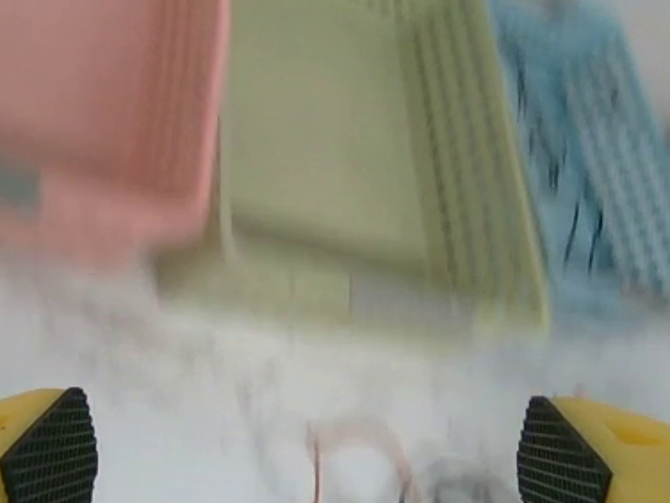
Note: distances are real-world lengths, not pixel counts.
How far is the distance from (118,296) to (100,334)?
0.021 metres

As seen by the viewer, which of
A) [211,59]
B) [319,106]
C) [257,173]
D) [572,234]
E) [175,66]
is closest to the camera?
[211,59]

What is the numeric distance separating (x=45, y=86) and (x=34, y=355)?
0.450 feet

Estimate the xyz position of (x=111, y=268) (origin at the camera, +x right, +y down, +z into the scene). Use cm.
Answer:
(-10.7, 0.8, 32.9)

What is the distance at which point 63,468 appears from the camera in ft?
0.279

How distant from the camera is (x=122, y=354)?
1.056ft

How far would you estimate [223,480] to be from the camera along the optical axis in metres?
0.331

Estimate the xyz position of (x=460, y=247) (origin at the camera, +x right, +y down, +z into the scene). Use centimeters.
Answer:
(8.1, -0.3, 45.5)

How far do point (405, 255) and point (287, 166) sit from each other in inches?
3.93

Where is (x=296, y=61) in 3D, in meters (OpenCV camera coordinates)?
(-0.026, -0.130, 0.470)

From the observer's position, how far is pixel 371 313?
1.065 feet

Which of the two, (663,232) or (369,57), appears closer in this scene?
(369,57)

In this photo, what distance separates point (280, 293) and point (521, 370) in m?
0.249

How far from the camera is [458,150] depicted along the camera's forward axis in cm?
47.7

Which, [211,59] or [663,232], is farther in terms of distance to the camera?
[663,232]

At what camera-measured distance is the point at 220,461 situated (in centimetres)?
33.3

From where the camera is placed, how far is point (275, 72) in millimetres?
454

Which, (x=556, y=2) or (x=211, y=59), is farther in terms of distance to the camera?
(x=556, y=2)

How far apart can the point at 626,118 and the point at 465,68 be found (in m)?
0.213

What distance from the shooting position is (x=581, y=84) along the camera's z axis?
0.660 metres

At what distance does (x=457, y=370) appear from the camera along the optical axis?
459mm

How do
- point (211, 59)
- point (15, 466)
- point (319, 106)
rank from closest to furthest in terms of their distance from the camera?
point (15, 466) < point (211, 59) < point (319, 106)

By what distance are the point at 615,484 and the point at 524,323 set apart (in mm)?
320
